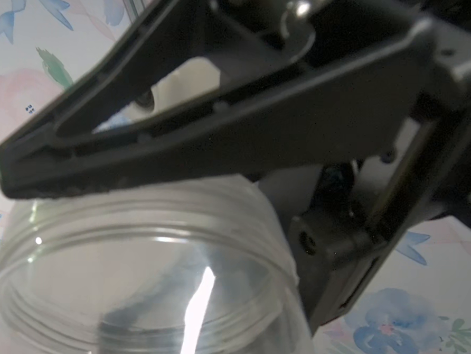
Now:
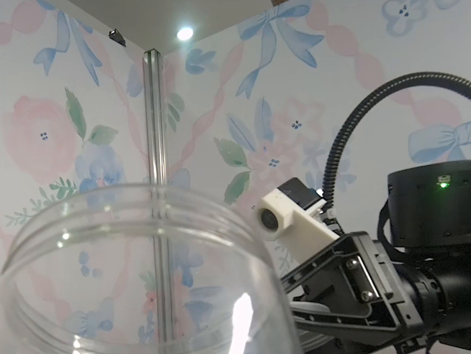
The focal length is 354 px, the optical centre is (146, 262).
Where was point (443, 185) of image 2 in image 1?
moved
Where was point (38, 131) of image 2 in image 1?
[22, 106]
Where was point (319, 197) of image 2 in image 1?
moved
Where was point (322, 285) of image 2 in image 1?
moved
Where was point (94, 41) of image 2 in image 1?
out of view
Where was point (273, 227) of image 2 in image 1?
moved
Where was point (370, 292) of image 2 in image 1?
moved
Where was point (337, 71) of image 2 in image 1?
out of view
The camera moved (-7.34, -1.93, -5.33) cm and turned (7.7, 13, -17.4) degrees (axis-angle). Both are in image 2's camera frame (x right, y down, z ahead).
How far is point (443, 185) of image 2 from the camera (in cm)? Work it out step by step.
Match in image 1: it moved, so can't triangulate
Depth ≈ 26.3 cm
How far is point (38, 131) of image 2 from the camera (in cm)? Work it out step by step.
Match in image 1: (22, 106)
Lens distortion: small, but non-square pixels can throw off triangulation
Depth ≈ 59.9 cm
